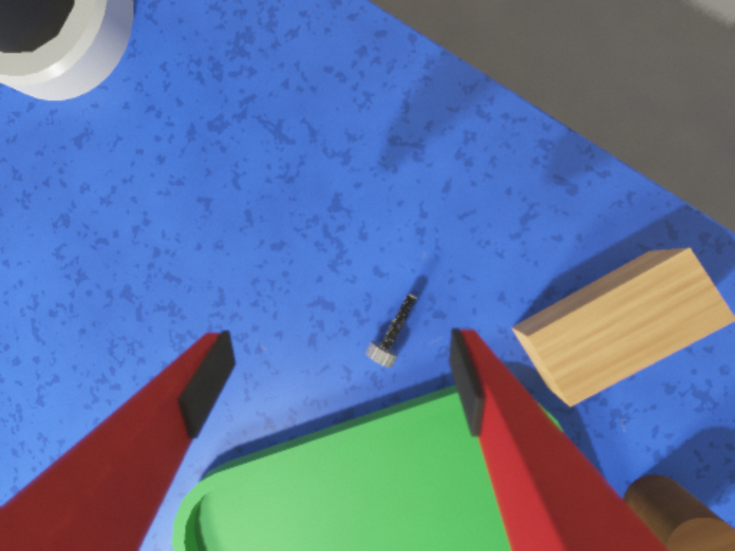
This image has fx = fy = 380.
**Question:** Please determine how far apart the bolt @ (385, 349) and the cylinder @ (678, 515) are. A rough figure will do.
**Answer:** 13 cm.

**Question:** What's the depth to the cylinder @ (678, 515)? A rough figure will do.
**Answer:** 15 cm.

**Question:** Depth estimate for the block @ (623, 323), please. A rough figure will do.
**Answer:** 15 cm.

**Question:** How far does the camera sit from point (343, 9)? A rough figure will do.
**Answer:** 19 cm.

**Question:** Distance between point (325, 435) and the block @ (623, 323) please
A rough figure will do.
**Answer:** 14 cm.

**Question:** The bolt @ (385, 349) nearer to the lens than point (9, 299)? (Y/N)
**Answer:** Y.

